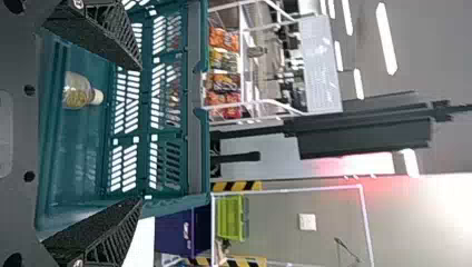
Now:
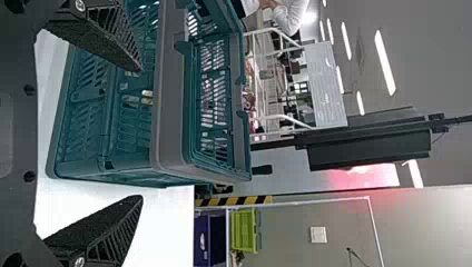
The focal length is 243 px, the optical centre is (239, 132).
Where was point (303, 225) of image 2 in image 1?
[291, 211]
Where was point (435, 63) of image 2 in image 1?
[441, 41]
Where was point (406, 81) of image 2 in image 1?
[408, 60]
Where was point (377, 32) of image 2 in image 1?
[381, 5]
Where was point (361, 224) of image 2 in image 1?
[351, 212]
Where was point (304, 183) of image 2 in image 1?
[294, 169]
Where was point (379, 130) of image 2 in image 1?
[376, 118]
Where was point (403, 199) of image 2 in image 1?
[397, 188]
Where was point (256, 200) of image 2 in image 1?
[245, 186]
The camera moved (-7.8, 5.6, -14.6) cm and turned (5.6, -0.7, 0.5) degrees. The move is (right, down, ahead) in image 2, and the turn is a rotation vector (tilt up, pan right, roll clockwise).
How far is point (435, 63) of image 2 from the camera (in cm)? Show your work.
Same point in image 1: (441, 41)
Lens distortion: small
Without the rotation = (441, 41) rotated by (-5.6, 0.7, -0.5) degrees = (439, 65)
Parallax in x = 439 - 435 = 4 px, too small to triangulate
Depth by eye ≈ 309.1 cm
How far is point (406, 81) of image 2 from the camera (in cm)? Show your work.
Same point in image 1: (408, 60)
Lens distortion: small
Without the rotation = (408, 60) rotated by (-5.6, 0.7, -0.5) degrees = (408, 83)
Parallax in x = 408 - 406 = 2 px, too small to triangulate
Depth by eye ≈ 373.5 cm
